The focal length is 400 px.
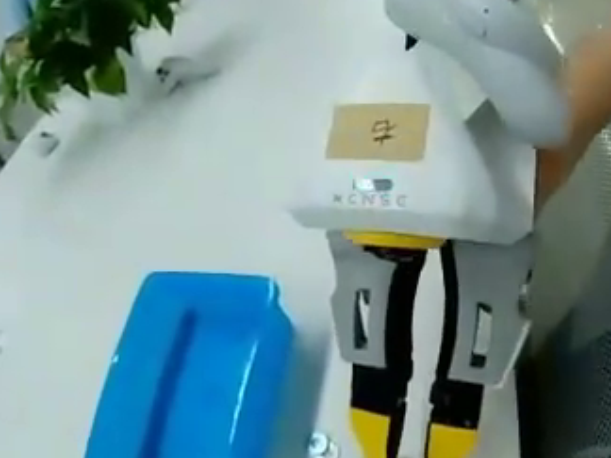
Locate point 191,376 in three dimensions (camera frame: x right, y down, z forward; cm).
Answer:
(-9.4, 11.0, 28.8)

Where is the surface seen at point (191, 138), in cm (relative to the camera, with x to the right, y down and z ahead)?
(-16.1, -12.5, 52.5)

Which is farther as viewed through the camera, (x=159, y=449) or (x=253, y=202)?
(x=253, y=202)

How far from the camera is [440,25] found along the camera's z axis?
81 millimetres

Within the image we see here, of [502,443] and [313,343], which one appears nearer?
[502,443]

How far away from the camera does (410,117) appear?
0.088 metres

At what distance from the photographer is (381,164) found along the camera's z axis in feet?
0.295

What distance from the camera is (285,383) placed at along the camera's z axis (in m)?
0.264

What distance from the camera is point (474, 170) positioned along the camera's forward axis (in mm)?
84

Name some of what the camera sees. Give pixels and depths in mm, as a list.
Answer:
- blue container (185,398): 276 mm

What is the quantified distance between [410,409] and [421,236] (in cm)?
17.4

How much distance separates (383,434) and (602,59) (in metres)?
0.221

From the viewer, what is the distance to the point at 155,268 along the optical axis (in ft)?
1.256

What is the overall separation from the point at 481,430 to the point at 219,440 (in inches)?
6.97

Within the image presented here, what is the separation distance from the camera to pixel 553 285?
258 millimetres

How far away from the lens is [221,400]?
266mm

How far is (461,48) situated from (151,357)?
293mm

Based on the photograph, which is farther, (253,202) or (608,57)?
(253,202)
